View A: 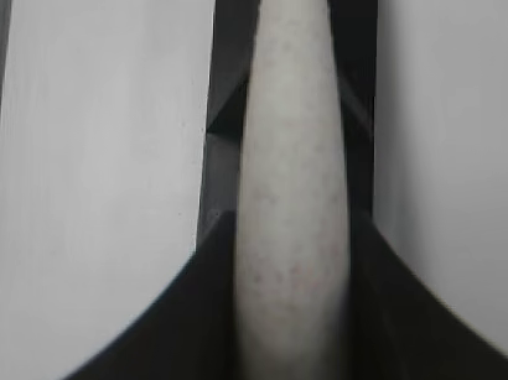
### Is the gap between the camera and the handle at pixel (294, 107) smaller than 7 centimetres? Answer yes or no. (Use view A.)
No.

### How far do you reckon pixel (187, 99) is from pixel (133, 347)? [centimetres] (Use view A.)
Roughly 22.0 centimetres.

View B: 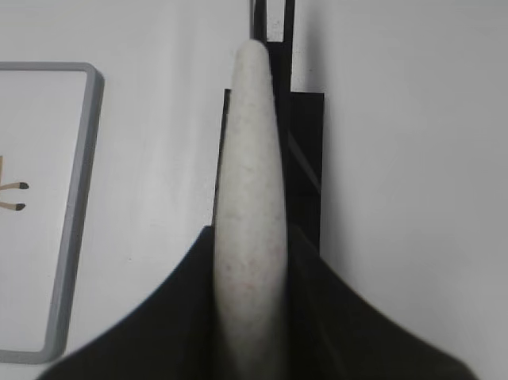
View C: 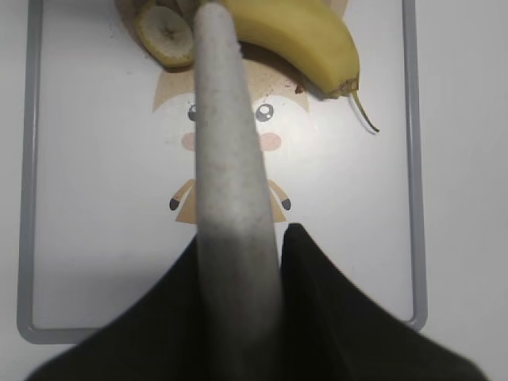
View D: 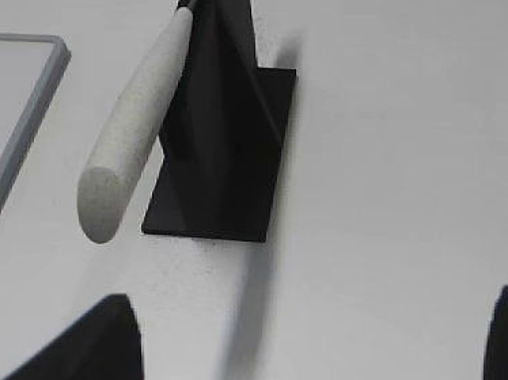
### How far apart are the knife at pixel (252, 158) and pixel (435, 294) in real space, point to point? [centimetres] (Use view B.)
Roughly 22.7 centimetres.

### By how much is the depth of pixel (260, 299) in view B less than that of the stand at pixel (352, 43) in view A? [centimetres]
19.4 centimetres.

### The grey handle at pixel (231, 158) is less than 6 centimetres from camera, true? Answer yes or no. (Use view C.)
No.

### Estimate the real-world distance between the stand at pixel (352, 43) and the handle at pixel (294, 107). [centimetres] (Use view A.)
Roughly 18.9 centimetres.

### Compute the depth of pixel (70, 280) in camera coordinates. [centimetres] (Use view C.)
Roughly 21.3 centimetres.

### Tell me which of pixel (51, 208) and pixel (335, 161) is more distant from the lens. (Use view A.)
Pixel (51, 208).

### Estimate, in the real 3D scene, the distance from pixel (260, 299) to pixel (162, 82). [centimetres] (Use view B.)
Roughly 26.2 centimetres.

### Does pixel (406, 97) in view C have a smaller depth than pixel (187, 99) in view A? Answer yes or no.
Yes.

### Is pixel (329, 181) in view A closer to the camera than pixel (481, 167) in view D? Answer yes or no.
Yes.

